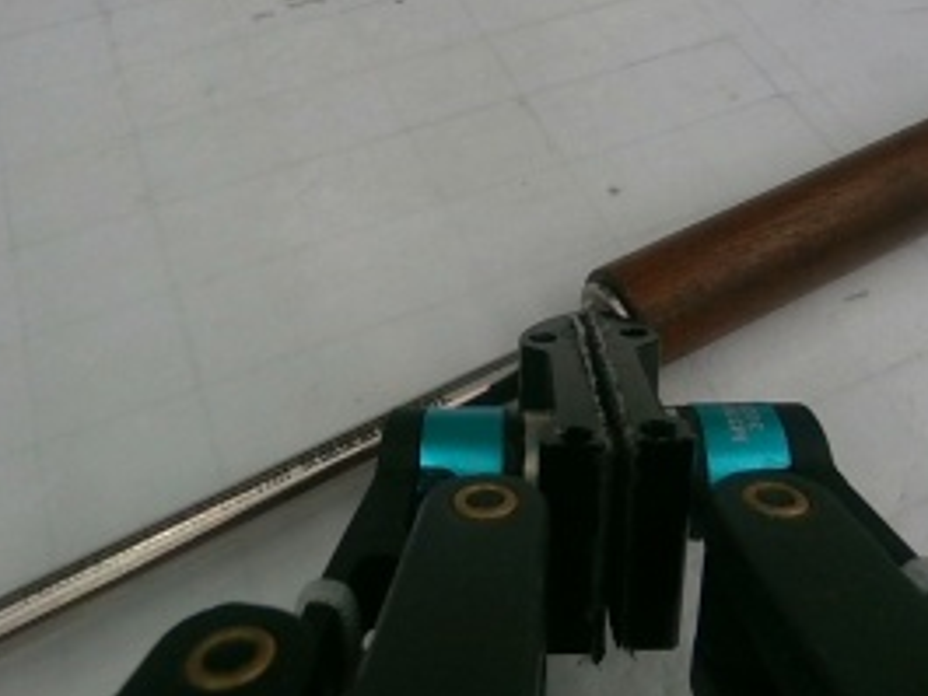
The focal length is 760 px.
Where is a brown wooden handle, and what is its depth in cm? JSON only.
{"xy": [768, 250], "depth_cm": 11.6}
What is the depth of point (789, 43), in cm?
15.7
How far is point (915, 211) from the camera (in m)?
0.122
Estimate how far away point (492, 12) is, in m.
0.162
